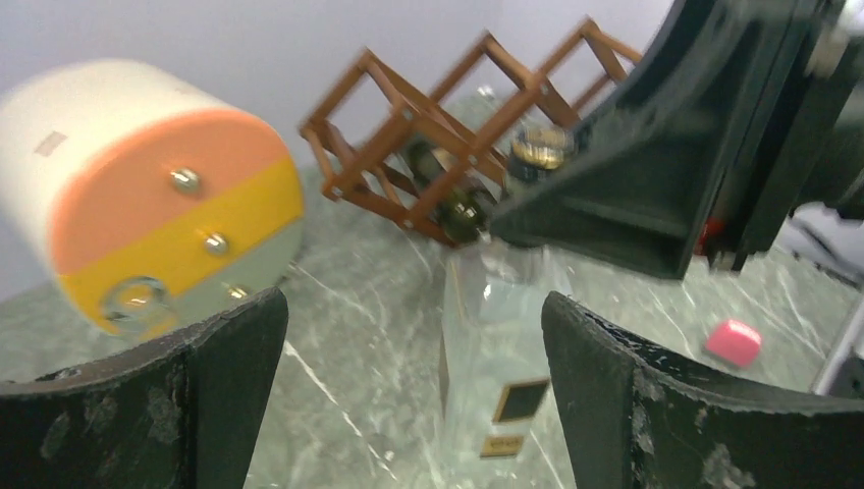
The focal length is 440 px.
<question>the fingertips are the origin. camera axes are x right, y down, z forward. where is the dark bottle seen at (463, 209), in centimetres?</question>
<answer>(4.4, -6.2, 36.7)</answer>
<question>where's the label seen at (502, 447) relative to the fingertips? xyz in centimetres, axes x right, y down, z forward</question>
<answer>(5.7, 12.5, 16.1)</answer>
